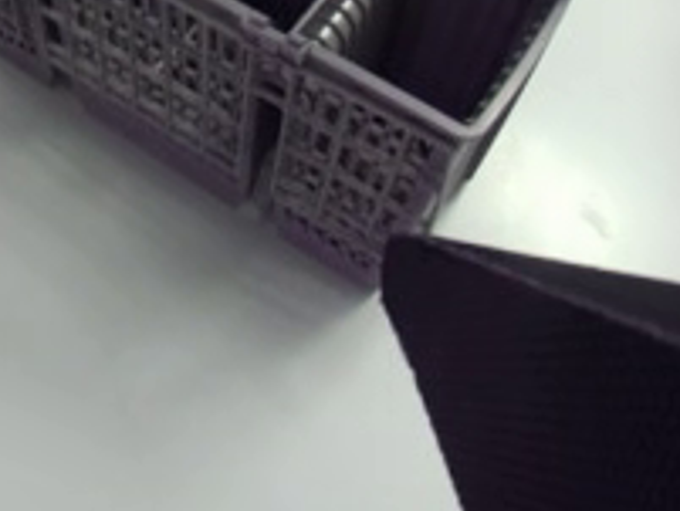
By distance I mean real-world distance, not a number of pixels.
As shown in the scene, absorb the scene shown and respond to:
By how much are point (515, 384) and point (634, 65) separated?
324 mm

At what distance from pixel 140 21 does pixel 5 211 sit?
0.365 ft

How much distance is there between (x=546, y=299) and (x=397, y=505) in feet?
0.68

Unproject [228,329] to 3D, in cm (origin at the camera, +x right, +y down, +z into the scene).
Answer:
(-4.0, 2.8, 28.2)

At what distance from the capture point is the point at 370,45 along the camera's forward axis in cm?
25.0

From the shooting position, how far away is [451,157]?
200 mm

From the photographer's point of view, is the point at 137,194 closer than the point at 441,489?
No

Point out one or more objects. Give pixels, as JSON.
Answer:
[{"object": "basket", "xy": [248, 1]}]

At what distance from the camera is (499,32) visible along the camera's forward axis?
9.75 inches

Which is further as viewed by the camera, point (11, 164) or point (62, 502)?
point (11, 164)

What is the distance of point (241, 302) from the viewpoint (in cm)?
28.7

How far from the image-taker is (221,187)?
0.29 m

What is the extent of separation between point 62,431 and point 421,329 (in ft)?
0.62

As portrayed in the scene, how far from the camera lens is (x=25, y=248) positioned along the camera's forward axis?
280mm

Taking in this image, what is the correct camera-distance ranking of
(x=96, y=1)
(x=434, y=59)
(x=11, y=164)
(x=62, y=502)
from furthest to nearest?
(x=11, y=164), (x=434, y=59), (x=62, y=502), (x=96, y=1)

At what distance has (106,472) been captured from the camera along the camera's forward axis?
254 millimetres

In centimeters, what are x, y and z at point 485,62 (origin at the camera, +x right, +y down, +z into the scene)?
(5.2, -6.4, 25.9)

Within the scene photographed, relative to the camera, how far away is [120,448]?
258 mm
